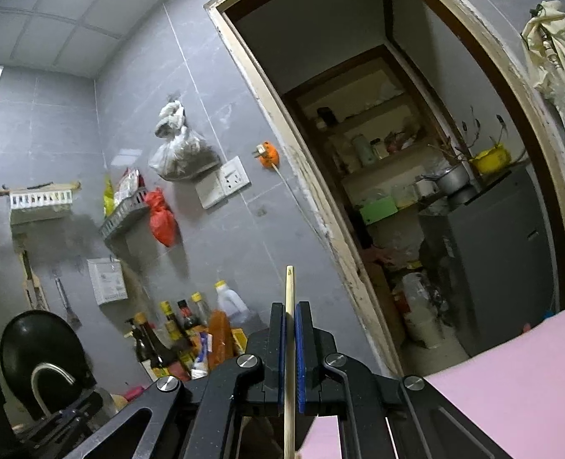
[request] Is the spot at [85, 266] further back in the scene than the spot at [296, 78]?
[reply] Nope.
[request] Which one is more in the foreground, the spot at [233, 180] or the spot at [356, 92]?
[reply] spot at [233, 180]
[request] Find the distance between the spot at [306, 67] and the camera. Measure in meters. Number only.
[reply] 1.765
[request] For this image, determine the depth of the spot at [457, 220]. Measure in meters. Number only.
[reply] 0.797
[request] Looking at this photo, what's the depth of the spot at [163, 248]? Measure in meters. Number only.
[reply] 0.831
